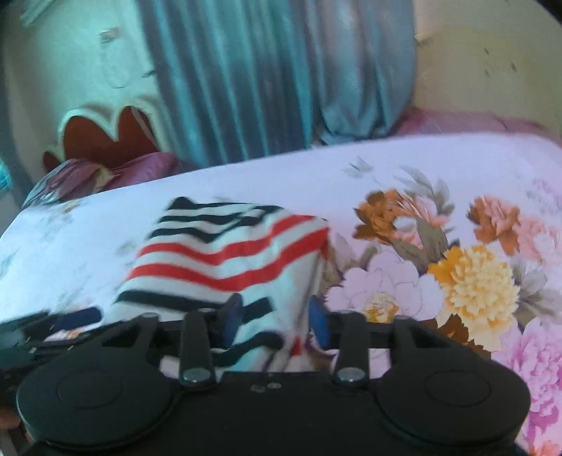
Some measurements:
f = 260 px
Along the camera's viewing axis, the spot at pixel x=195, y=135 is 1.46 meters out.
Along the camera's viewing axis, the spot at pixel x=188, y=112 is 1.37 meters out.
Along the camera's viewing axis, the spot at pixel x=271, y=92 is 1.28 meters out.
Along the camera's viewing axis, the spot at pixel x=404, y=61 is 1.00 meters out.
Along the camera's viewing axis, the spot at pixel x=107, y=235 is 0.42 meters out.
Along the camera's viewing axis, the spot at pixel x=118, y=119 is 1.41 meters out.
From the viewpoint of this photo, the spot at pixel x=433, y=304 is 0.21 meters away.
